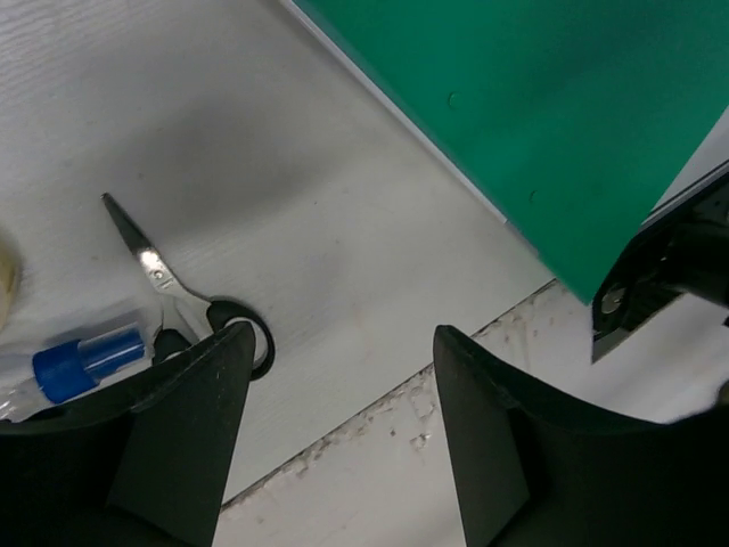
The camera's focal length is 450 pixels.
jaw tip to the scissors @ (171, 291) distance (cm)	9.4
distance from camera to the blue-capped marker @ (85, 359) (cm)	17.8
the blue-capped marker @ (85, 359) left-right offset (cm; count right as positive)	-10.5
